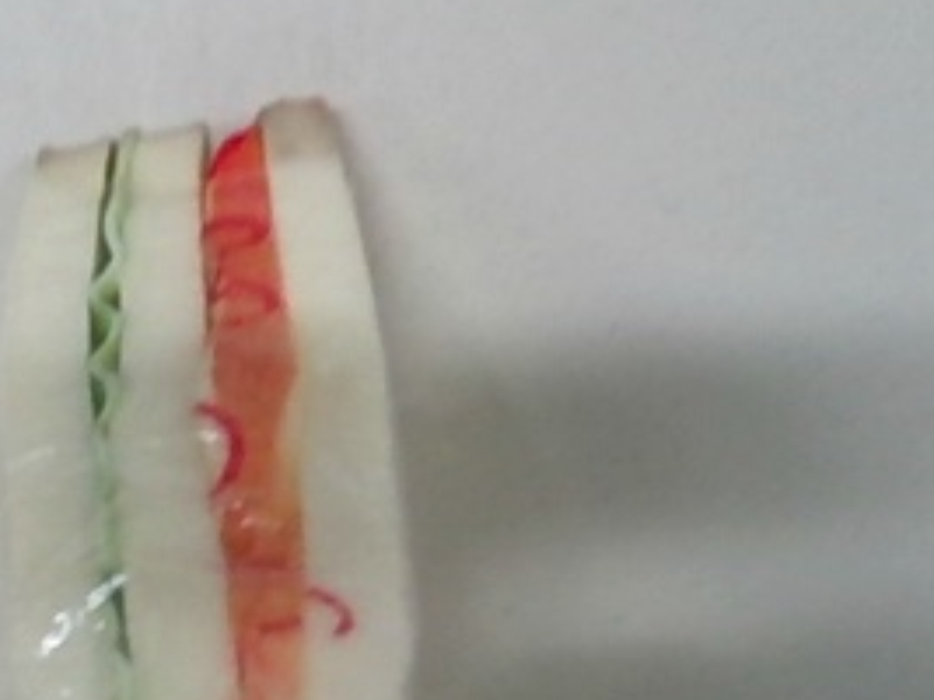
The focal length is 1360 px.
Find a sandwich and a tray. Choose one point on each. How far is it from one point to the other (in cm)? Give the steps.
Sandwich: pixel (208, 526), depth ≈ 15.7 cm
Tray: pixel (890, 211), depth ≈ 21.8 cm
Offset across the image ≈ 11.3 cm
Depth offset = 21.8 - 15.7 = 6.1 cm
Total distance = sqrt(offset across the image^2 + depth offset^2) = sqrt(11.3^2 + 6.1^2) = 12.8 cm
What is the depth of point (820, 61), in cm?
21.5
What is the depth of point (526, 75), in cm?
21.4
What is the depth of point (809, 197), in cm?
21.8
